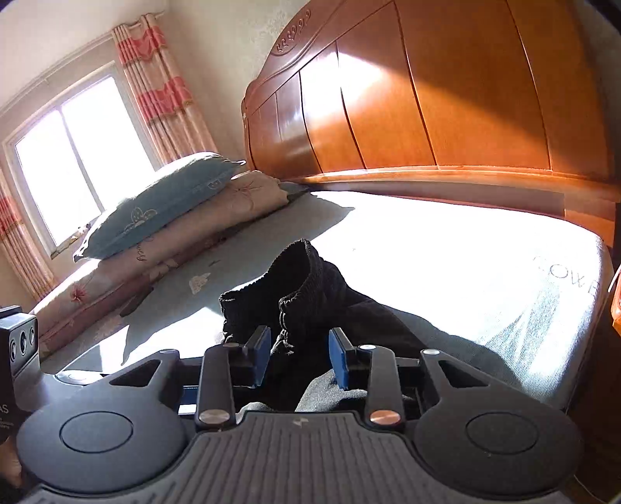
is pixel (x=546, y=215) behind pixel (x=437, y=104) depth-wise no
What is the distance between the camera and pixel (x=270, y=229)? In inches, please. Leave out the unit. 30.3
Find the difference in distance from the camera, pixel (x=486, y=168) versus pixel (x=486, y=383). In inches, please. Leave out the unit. 13.2
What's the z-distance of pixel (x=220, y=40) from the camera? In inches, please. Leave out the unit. 50.9
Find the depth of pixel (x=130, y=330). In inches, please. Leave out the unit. 22.9
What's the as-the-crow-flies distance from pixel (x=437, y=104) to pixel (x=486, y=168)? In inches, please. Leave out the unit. 5.9
